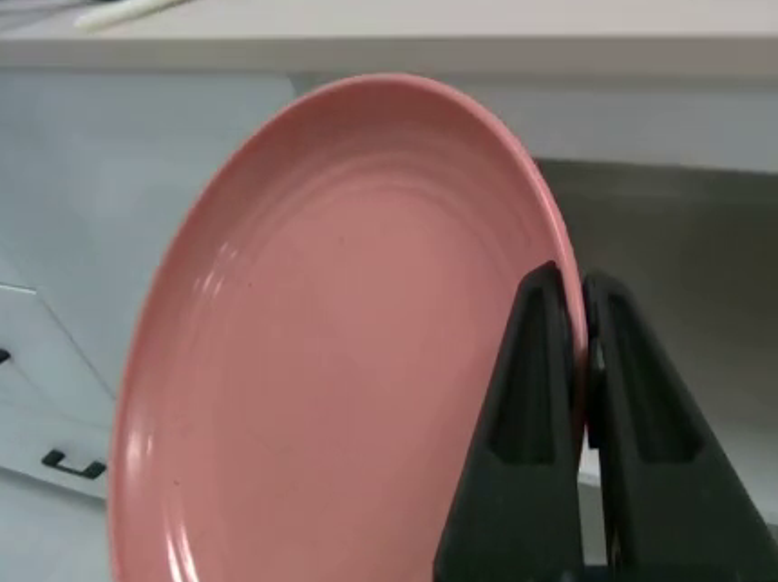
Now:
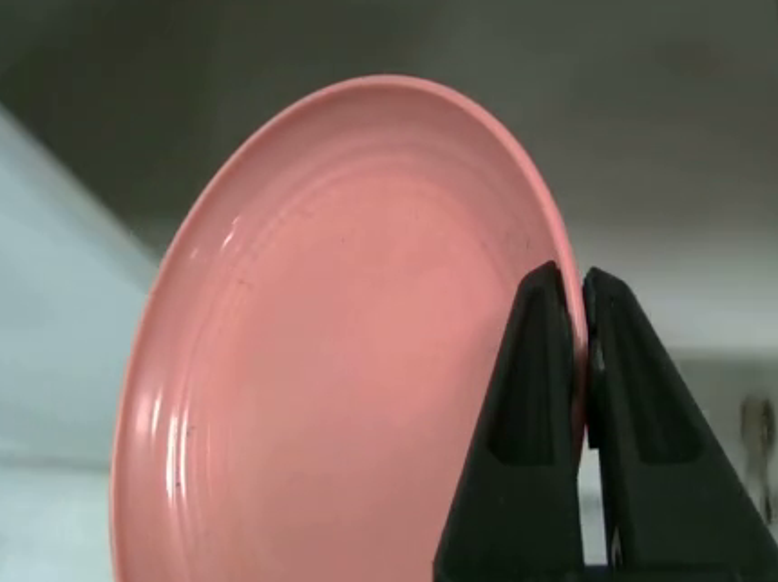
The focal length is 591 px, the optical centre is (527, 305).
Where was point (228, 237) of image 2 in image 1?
moved
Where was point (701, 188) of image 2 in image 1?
[763, 394]
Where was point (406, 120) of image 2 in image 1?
moved
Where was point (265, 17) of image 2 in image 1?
hidden
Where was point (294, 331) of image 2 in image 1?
hidden
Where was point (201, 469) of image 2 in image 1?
hidden
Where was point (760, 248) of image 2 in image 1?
out of view
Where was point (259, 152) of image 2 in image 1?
moved
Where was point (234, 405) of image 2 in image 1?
hidden
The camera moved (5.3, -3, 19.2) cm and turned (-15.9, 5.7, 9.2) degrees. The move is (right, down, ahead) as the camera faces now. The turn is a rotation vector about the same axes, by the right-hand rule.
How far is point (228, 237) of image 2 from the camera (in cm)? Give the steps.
Same point in image 1: it moved, so can't triangulate
Depth ≈ 17.9 cm
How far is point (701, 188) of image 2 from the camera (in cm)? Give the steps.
Same point in image 1: (763, 394)
Lens distortion: small
Without the rotation = (763, 394) rotated by (15.9, -5.7, -9.2) degrees = (696, 196)
Disparity in y = 196 - 188 = 8 px, too small to triangulate
Depth ≈ 36.8 cm
